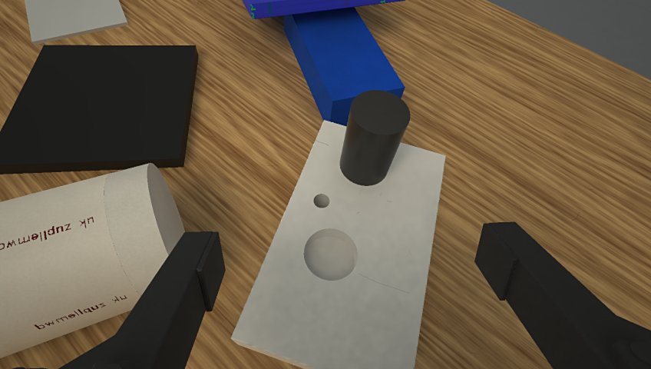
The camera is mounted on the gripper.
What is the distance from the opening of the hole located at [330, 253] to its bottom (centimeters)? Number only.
1.0

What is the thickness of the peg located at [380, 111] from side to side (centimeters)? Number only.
2.6

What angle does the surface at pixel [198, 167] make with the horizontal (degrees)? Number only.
0

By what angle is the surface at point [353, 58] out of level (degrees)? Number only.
0

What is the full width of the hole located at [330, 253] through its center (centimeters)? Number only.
2.5

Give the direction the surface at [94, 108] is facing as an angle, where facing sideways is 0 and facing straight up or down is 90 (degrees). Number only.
90

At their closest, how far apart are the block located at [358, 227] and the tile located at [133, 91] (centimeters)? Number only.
7.0

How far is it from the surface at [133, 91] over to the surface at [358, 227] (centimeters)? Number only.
16.6

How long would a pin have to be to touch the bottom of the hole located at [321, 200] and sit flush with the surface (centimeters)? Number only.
1.2

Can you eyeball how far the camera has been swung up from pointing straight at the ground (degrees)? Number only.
32

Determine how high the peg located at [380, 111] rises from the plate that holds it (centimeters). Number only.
4.1

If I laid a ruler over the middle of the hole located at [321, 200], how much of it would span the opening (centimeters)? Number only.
0.8

